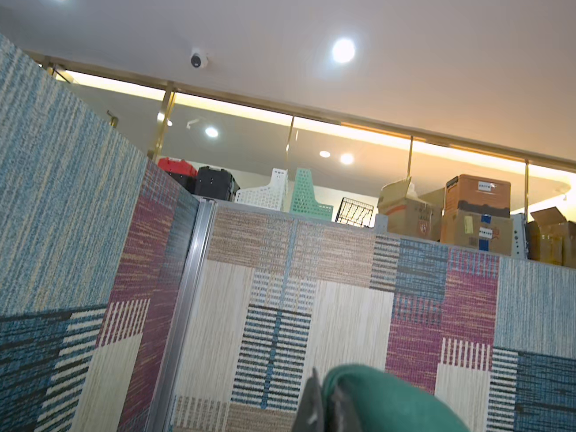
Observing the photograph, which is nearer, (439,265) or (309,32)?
(439,265)

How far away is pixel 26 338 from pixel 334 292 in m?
0.564

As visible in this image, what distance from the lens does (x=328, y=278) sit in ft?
2.469

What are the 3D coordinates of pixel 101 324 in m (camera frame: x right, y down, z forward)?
(-0.264, 0.147, 0.464)

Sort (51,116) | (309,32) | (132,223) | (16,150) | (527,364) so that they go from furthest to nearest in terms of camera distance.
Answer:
(309,32) → (527,364) → (132,223) → (51,116) → (16,150)

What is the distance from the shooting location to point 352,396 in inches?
3.43

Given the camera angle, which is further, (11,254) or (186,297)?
(186,297)

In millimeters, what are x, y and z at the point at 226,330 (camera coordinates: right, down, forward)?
(-147, 264, 750)

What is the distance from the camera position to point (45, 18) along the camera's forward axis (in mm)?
2071

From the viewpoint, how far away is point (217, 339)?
0.748 m

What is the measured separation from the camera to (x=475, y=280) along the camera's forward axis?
72.7 cm

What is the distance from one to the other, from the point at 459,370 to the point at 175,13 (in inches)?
80.62

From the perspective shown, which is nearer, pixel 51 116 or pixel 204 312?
pixel 51 116

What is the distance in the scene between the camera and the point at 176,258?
69.9 centimetres

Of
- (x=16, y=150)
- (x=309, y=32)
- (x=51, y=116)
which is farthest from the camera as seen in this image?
(x=309, y=32)

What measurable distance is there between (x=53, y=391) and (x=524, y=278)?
0.976 meters

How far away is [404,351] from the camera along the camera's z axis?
711 mm

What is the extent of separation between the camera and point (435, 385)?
695mm

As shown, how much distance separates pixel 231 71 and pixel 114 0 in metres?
0.673

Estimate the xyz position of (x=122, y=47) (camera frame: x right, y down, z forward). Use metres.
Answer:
(-1.091, -1.053, 2.161)

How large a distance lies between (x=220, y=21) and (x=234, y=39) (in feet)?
0.371

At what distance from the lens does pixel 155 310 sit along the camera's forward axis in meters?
0.636

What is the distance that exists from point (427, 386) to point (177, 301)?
64.4cm
